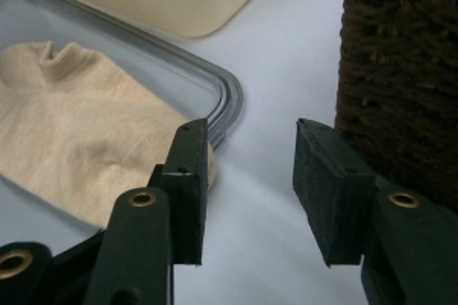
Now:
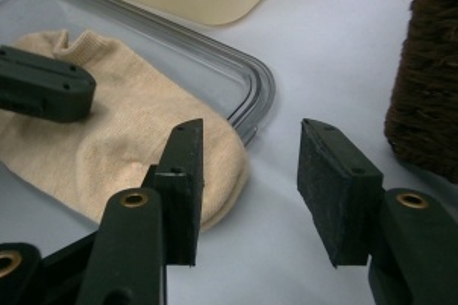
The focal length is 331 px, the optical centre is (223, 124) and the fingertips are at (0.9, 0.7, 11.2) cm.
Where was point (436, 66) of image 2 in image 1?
[365, 82]
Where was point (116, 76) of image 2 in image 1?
[97, 86]
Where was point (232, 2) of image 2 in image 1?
[207, 15]
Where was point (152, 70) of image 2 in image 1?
[131, 80]
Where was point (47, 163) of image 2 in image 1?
[32, 164]
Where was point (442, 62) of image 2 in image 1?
[369, 79]
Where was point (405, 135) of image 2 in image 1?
[351, 140]
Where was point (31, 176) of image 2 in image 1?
[16, 177]
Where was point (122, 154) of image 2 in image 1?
[102, 156]
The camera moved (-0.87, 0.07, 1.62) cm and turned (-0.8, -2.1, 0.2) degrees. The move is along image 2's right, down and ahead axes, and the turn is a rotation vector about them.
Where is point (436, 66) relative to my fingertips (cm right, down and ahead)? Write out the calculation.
In image 1: (365, 82)
Lens distortion: small
Without the rotation = (365, 82) rotated by (0.8, 2.1, -0.2) degrees = (380, 76)
Parallax in x = 380 − 436 = -56 px
Pixels from centre = 380 − 223 = 157 px
Depth = (focal length × move right − pixels from centre × move ahead) ÷ parallax = (331 × (-0.87) − 157 × 1.62) ÷ (-56) = (-287.97 − 254.34) ÷ (-56) = -542.31 ÷ (-56) = 9.7 cm
Right of the camera = (x − centre x) × depth ÷ focal length = (436 − 223) × 9.7 ÷ 331 = 6.2 cm
Down from the camera = (y − centre y) × depth ÷ focal length = (66 − 124) × 9.7 ÷ 331 = -1.7 cm
From the fingertips = (right, down, depth) − fingertips = (6.2, -1.7, 9.7) − (0.9, 0.7, 11.2) = (5.3, -2.4, -1.5) cm
Is that point where the fingertips would close? no
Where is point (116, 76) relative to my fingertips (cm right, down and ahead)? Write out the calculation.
In image 1: (97, 86)
Lens distortion: small
Without the rotation = (97, 86) rotated by (0.8, 2.1, -0.2) degrees = (110, 82)
Parallax in x = 110 − 116 = -6 px, too small to triangulate
Estimated depth ≈ 17.2 cm
Right of the camera = (x − centre x) × depth ÷ focal length = (116 − 223) × 17.2 ÷ 331 = -5.6 cm
Down from the camera = (y − centre y) × depth ÷ focal length = (76 − 124) × 17.2 ÷ 331 = -2.5 cm
From the fingertips = (right, down, depth) − fingertips = (-5.6, -2.5, 17.2) − (0.9, 0.7, 11.2) = (-6.5, -3.2, 6.0) cm
Is that point where the fingertips would close? no
